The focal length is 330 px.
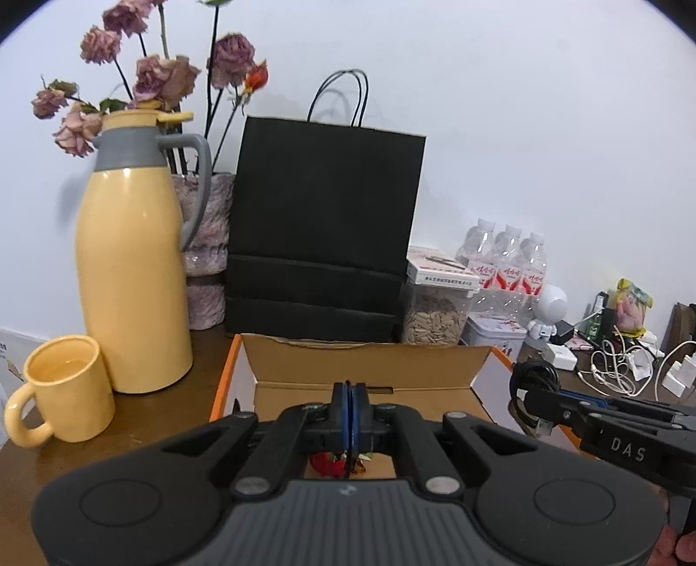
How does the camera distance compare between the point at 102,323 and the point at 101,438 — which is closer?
the point at 101,438

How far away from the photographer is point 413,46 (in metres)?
0.41

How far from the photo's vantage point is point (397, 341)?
0.52 metres

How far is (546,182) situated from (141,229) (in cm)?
68.1

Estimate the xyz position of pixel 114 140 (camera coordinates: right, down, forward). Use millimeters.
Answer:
(-237, -175, 226)

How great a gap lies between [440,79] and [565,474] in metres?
0.60

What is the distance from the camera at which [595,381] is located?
483 millimetres

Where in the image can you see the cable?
[533, 379]

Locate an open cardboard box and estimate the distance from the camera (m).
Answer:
(370, 364), 0.383 m

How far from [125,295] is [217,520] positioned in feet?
1.01

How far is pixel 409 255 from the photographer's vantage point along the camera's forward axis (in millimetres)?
474

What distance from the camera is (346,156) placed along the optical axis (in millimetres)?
395

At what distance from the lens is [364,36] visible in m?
0.40

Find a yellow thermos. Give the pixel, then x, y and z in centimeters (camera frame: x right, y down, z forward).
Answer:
(131,279), at (-21.9, -3.5, 27.0)

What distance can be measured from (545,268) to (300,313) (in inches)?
18.67

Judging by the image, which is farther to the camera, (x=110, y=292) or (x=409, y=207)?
(x=409, y=207)

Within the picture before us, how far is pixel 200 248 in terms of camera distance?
414mm

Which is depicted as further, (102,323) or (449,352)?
(449,352)

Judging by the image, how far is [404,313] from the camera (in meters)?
0.50

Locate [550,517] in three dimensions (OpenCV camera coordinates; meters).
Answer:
(0.038, 0.038, 0.043)
